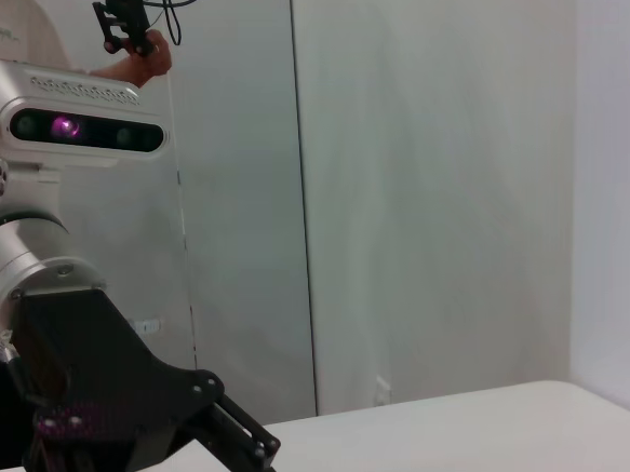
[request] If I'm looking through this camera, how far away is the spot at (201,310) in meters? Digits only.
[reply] 1.538
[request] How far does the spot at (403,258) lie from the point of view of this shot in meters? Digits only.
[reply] 1.215
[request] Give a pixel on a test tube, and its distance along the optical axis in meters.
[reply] Test tube not found
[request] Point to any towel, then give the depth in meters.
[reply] Not visible
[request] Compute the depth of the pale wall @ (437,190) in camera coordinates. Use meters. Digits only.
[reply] 1.101
